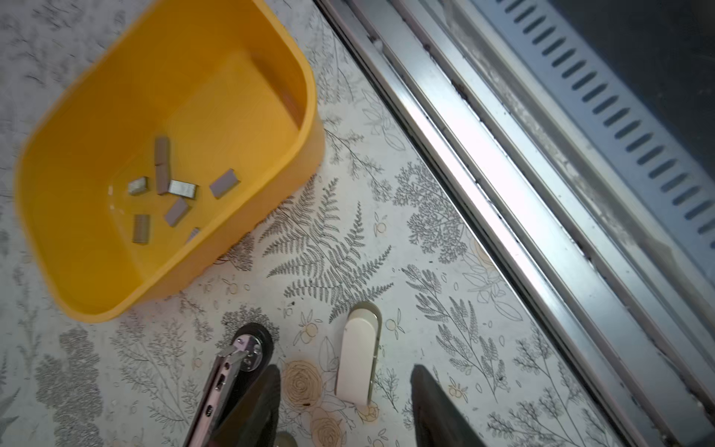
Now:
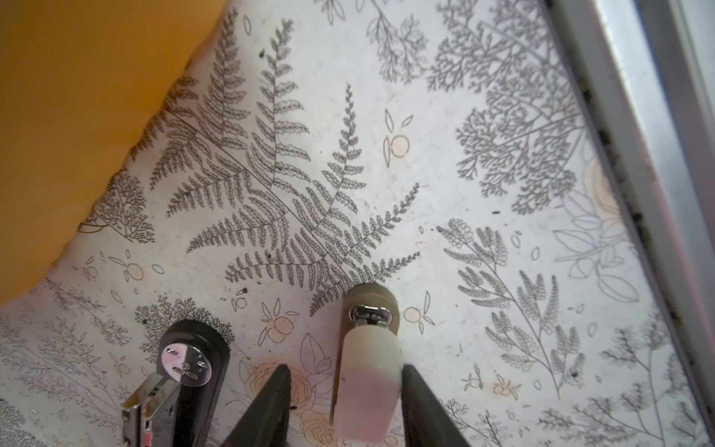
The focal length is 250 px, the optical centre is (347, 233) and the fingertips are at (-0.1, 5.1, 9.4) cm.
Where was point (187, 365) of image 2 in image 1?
[247, 351]
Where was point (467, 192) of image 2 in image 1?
[415, 250]
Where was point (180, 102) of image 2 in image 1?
[284, 205]
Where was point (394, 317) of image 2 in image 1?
[379, 325]
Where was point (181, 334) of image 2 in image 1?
[249, 328]
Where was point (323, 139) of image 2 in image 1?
[346, 223]
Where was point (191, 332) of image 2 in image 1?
[255, 328]
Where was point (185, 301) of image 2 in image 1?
[255, 310]
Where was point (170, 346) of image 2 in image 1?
[240, 337]
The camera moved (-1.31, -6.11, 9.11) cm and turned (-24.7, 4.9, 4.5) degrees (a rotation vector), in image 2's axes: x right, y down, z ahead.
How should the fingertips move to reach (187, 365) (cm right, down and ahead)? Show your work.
In image 1: (247, 351)
Lens distortion: small
Without the rotation = (247, 351) rotated by (24.7, -4.9, -4.5) degrees = (238, 245)
Shift in y = 245 − 365 = -120 px
Pixels from centre = 245 − 233 = 12 px
Depth = (focal length × move down − pixels from centre × move ahead) ÷ shift = (250 × (-6.11) − 12 × 9.11) ÷ (-120) = (-1527.5 − 109.32) ÷ (-120) = -1636.82 ÷ (-120) = 13.6 cm
Right of the camera ≈ -8.6 cm
Down from the camera ≈ 6.7 cm
Offset = (right, down, depth) − fingertips = (-8.6, 6.7, 13.6) − (-0.1, 5.1, 9.4) = (-8.5, 1.6, 4.2) cm
Between the fingers? no
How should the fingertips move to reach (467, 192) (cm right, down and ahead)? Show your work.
In image 1: (415, 250)
Lens distortion: small
Without the rotation = (415, 250) rotated by (24.7, -4.9, -4.5) degrees = (393, 134)
Shift in x = 393 − 467 = -74 px
Pixels from centre = 393 − 347 = 46 px
Depth = (focal length × move right − pixels from centre × move ahead) ÷ shift = (250 × (-1.31) − 46 × 9.11) ÷ (-74) = (-327.5 − 419.06) ÷ (-74) = -746.56 ÷ (-74) = 10.1 cm
Right of the camera = (x − centre x) × depth ÷ focal length = (467 − 347) × 10.1 ÷ 250 = 4.8 cm
Down from the camera = (y − centre y) × depth ÷ focal length = (192 − 233) × 10.1 ÷ 250 = -1.7 cm
Offset = (right, down, depth) − fingertips = (4.8, -1.7, 10.1) − (-0.1, 5.1, 9.4) = (4.9, -6.8, 0.7) cm
Between the fingers? no
